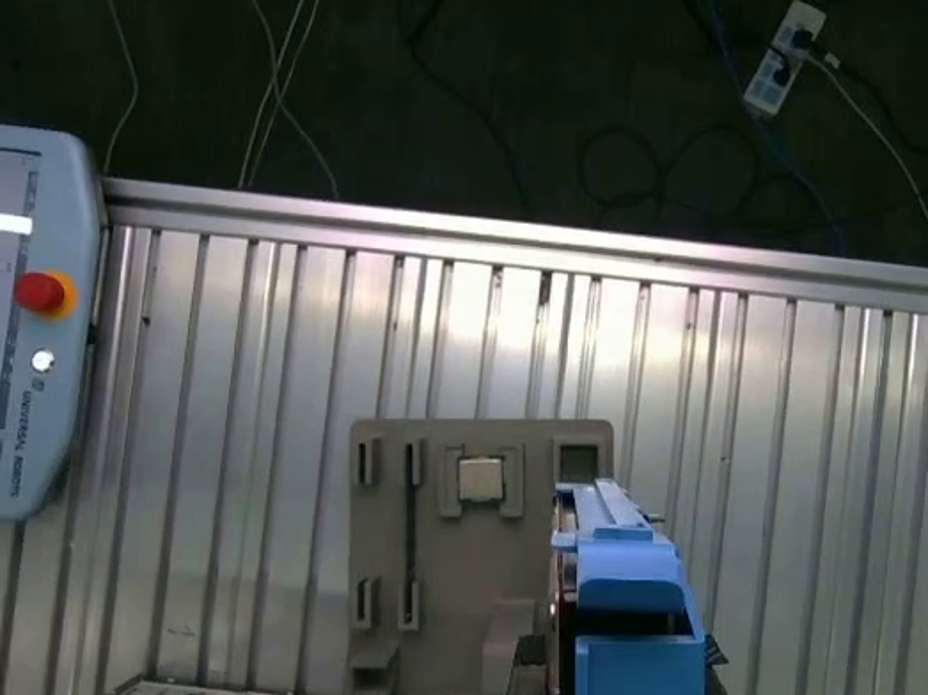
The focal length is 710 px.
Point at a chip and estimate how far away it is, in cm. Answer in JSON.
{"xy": [479, 479], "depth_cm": 54.2}
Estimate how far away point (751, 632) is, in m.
0.562
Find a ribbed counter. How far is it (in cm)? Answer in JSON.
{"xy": [817, 440], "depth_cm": 56.7}
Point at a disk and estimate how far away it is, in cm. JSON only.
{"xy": [627, 656], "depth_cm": 11.4}
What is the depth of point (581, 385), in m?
0.566
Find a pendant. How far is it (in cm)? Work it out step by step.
Location: (27, 344)
Edges: (53, 132), (53, 490)
Size in pixels = 490 - 132 = 358 px
Actual size ≈ 27.2 cm
Distance from the camera = focal length * actual size / size in pixels = 710 * 27.2 / 358 = 53.9 cm
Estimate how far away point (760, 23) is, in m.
1.407
